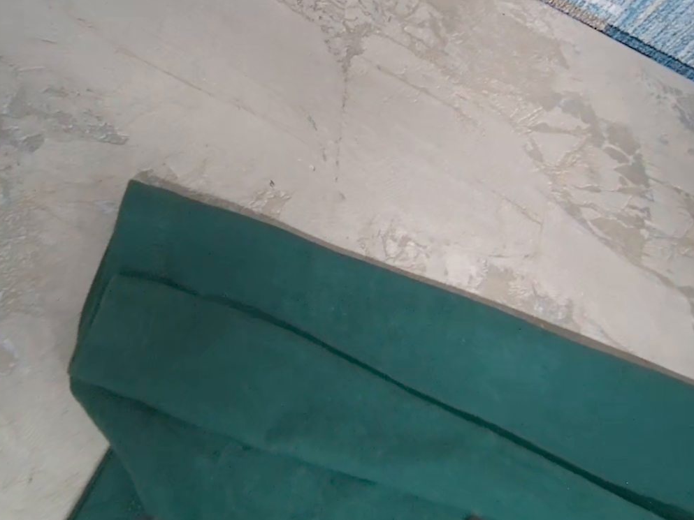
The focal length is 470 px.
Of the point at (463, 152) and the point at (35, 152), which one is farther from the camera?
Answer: point at (463, 152)
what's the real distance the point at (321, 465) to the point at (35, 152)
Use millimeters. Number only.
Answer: 184
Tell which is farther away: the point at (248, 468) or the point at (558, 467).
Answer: point at (558, 467)
